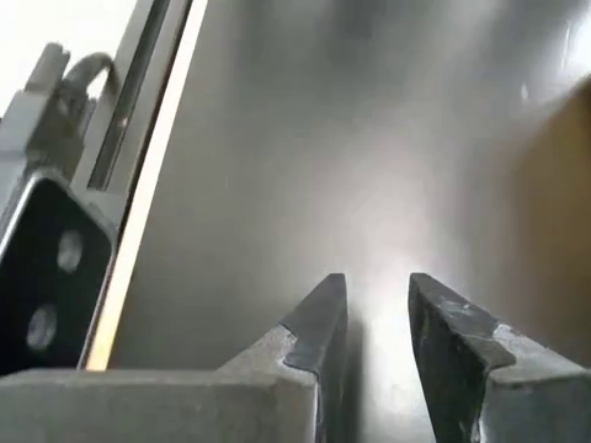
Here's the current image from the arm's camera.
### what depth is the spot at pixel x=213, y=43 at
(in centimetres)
18.9 centimetres

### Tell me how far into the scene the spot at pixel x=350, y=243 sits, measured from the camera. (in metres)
0.151 metres

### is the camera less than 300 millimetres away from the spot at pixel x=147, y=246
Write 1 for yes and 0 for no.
1

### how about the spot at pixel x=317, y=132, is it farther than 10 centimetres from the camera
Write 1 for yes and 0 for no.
1

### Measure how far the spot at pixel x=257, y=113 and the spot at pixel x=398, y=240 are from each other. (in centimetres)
8.1 centimetres

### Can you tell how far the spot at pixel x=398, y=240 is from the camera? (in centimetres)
15.3 centimetres

